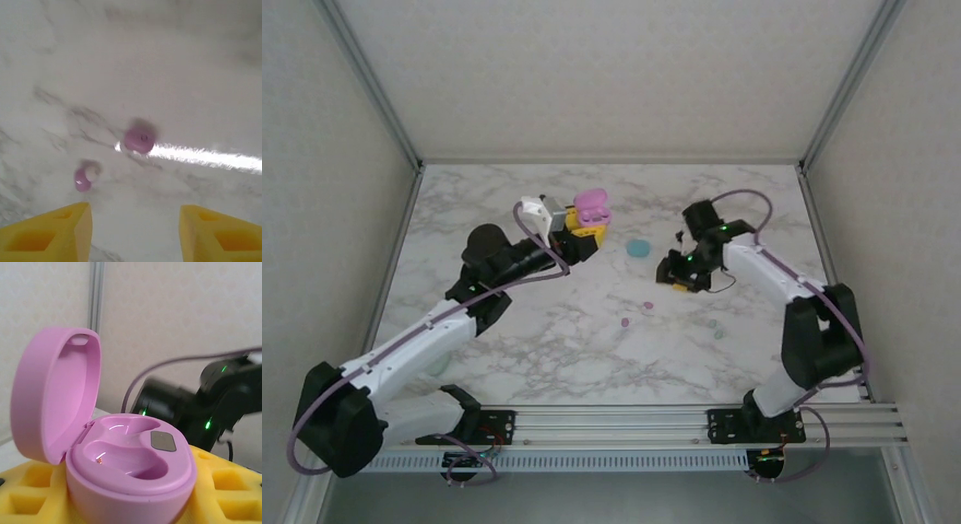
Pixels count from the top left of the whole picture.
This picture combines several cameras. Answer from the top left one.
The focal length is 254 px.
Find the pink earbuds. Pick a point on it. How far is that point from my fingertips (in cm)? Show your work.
Where the fingertips would meet: pixel (135, 214), depth ≈ 9.3 cm
Pink earbuds: pixel (139, 139), depth ≈ 17.1 cm
Ahead = object depth - fingertip depth = 17.1 - 9.3 = 7.8 cm
Right of the fingertips ≈ 0.3 cm
Down from the fingertips ≈ -2.1 cm
Straight-line distance = √(ahead² + right² + down²) = √(7.8² + 0.3² + (-2.1)²) = 8.1 cm
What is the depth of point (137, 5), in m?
0.152
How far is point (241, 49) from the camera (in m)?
0.136
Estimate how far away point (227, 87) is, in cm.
14.6
